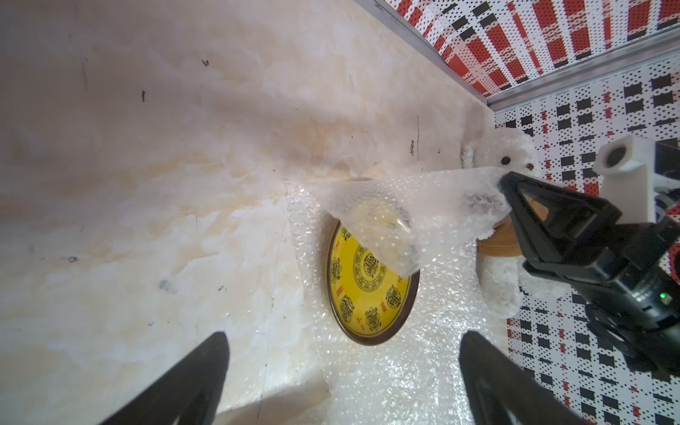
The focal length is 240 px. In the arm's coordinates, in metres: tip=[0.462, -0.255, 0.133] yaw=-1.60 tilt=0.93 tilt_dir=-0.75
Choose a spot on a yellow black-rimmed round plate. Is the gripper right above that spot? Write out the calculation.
Yellow black-rimmed round plate: at (368, 295)
Where the gripper would land: (243, 302)
Error right in the image ≈ 0.137 m
Error up in the image ≈ -0.008 m, after correcting for the viewing angle (in raw pixels, the point is above the landing spot)
Image right, in the arm's axes = (cos(yaw), sin(yaw)) = (cos(-1.60), sin(-1.60)) = (-0.029, -1.000)
Image up, in the arm's axes = (-sin(yaw), cos(yaw)) = (1.000, -0.029)
Move = error right × image right + error up × image up = 0.137 × (-0.029, -1.000) + (-0.008) × (1.000, -0.029) = (-0.012, -0.137) m
Goal = tip + move = (0.462, -0.255) + (-0.012, -0.137) = (0.450, -0.392) m
Distance to move = √((-0.012)² + (-0.137)²) = 0.138 m
Lined up (within 0.02 m)? 0.138 ≥ 0.02, so no
